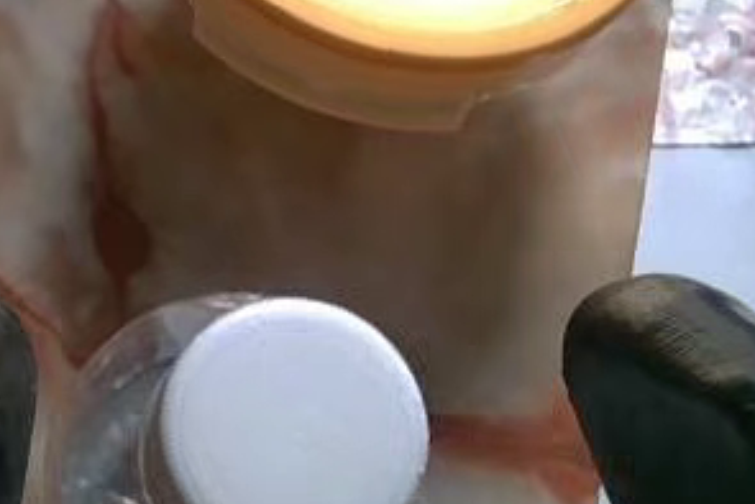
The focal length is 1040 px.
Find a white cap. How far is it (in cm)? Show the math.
Position in the image: (295, 425)
Endpoints: (162, 432), (426, 432)
Apparent size = 426 - 162 = 264 px
True size ~ 2.7 cm
Depth = focal length * true size / apparent size = 1040 * 2.7 / 264 = 10.6 cm
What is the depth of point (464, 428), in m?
0.253
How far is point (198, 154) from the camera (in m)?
0.267
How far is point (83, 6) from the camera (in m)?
0.277
